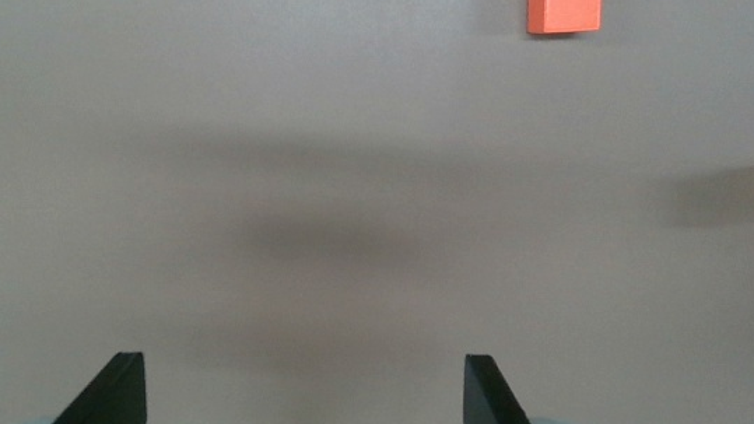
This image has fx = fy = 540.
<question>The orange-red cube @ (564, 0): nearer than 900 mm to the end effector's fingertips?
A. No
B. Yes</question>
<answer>B</answer>
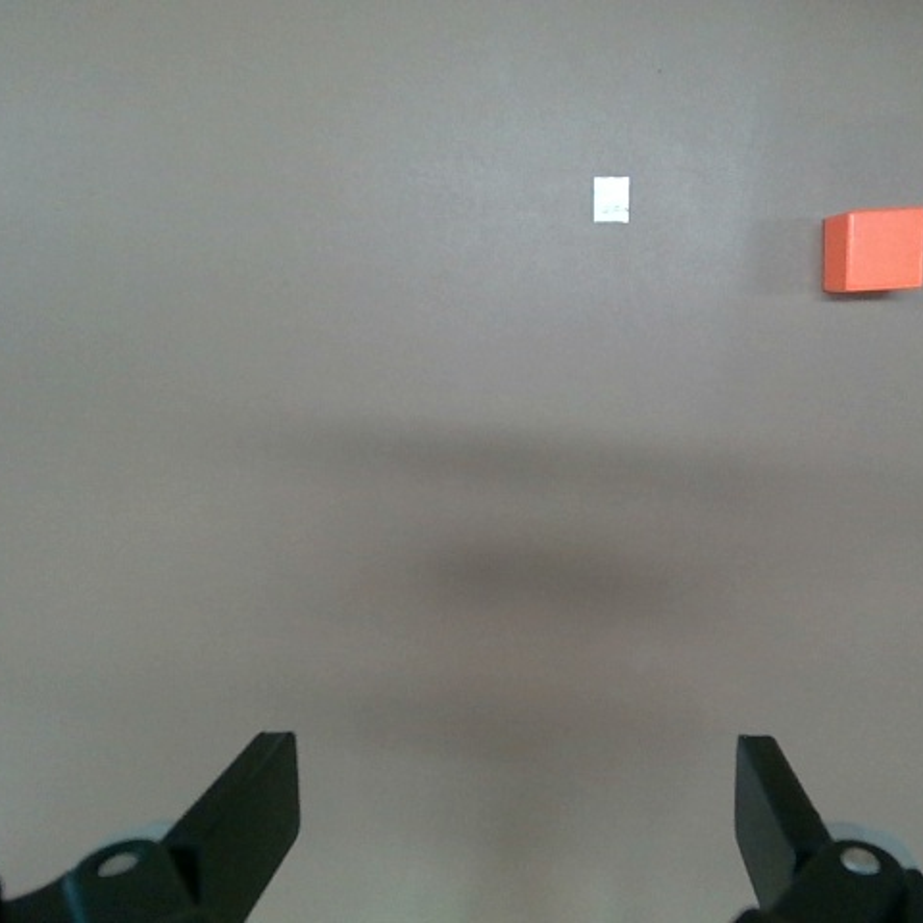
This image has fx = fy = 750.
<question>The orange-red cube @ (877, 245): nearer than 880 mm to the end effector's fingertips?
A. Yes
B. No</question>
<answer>A</answer>
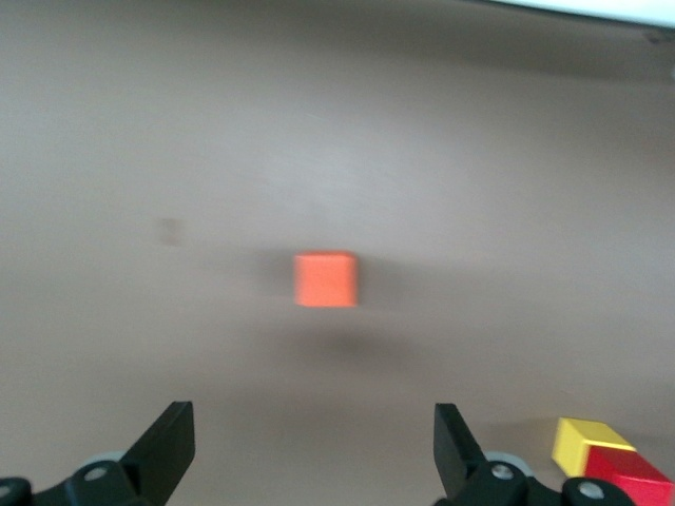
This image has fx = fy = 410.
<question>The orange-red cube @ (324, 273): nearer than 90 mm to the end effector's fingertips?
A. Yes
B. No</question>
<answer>B</answer>
